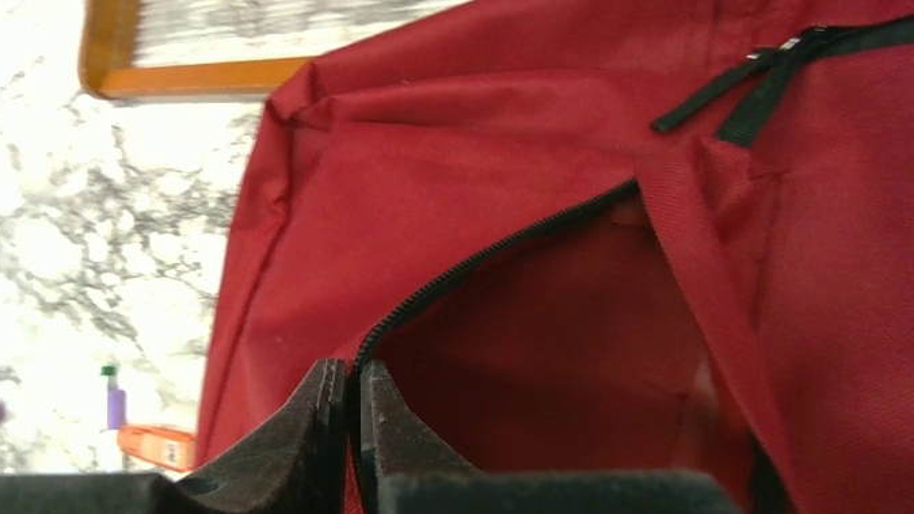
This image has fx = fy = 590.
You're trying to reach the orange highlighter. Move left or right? Left.
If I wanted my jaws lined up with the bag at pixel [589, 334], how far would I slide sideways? 8.0 centimetres to the right or so.
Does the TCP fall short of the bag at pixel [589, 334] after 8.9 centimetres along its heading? Nope
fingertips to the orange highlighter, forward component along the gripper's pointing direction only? Still 10.7 centimetres.
